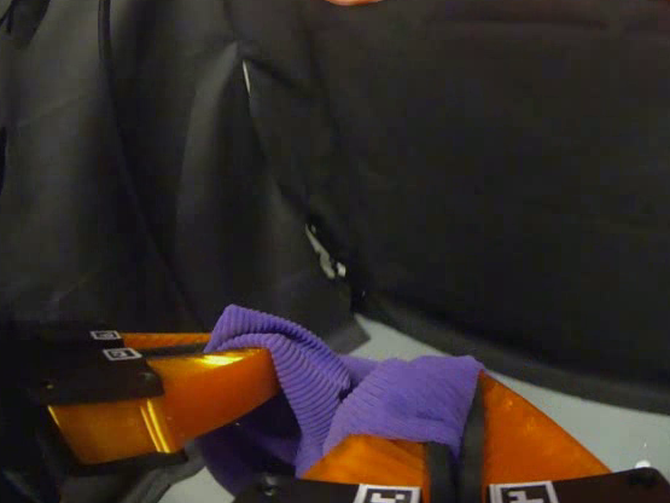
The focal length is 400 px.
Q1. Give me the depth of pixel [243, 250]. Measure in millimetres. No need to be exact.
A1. 1081 mm.

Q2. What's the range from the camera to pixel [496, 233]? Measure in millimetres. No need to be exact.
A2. 732 mm.

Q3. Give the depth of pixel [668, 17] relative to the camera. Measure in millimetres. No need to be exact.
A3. 300 mm.

